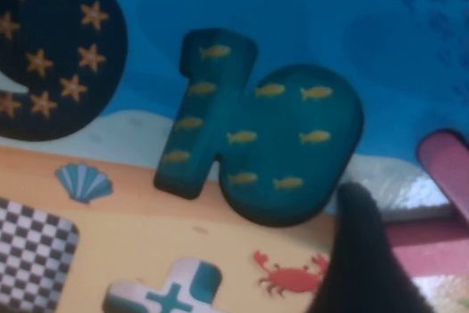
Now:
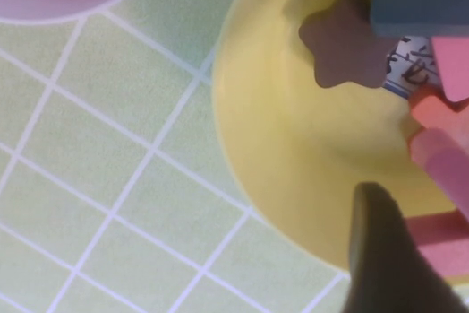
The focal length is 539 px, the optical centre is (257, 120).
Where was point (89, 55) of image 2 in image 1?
out of view
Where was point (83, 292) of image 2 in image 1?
out of view
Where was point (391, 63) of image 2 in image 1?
out of view
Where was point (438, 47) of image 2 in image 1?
out of view
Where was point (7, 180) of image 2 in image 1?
out of view
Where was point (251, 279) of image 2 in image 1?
out of view
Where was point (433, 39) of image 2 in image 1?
out of view
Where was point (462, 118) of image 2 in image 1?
out of view
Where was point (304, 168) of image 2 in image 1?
out of view
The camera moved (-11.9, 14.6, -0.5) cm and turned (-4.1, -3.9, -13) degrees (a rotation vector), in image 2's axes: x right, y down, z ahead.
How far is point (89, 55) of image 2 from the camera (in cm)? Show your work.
Match in image 1: out of view, so can't triangulate
Depth: about 21.4 cm
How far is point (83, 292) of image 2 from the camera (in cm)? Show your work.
Match in image 1: out of view, so can't triangulate
Depth: about 26.2 cm
